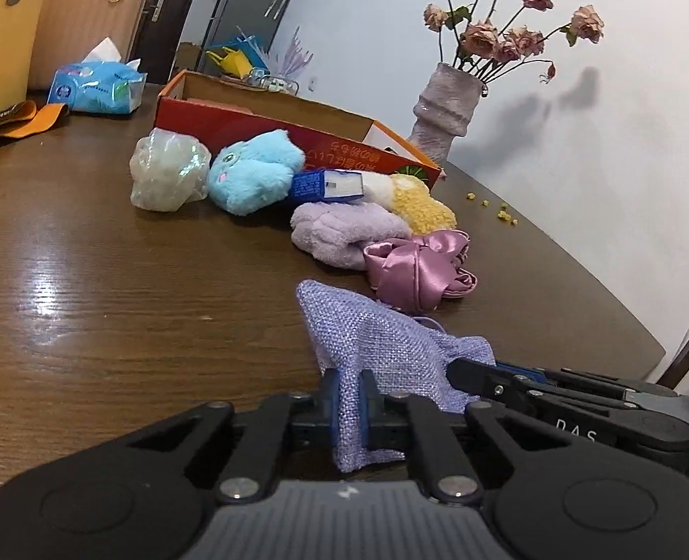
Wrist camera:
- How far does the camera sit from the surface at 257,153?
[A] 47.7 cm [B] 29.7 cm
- [B]
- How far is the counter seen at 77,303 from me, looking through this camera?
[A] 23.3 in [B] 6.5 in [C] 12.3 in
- [B]
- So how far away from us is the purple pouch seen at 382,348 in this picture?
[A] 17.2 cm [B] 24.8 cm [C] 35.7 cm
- [A]
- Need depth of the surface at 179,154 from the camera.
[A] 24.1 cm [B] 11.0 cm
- [A]
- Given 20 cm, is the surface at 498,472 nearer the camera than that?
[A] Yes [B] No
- [A]
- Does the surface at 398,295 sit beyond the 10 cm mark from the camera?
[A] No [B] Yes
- [B]
